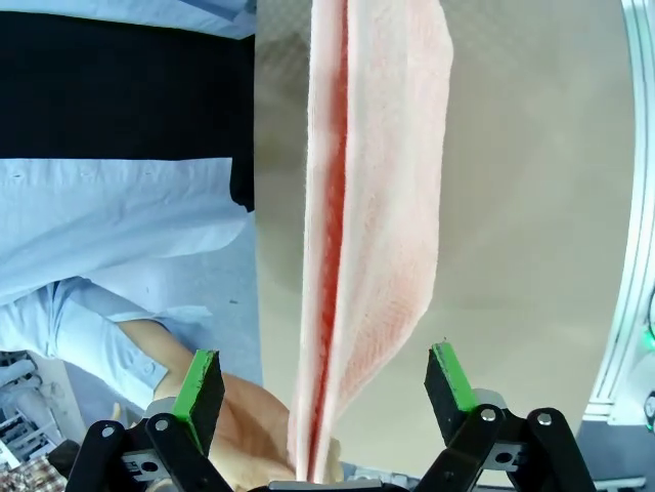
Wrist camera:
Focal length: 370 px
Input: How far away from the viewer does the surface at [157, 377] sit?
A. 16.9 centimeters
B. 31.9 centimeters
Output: B
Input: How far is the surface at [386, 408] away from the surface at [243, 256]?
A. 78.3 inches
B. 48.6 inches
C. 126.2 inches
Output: B
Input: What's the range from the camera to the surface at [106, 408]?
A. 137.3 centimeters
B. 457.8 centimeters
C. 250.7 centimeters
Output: C
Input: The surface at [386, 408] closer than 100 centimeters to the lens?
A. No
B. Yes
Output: B
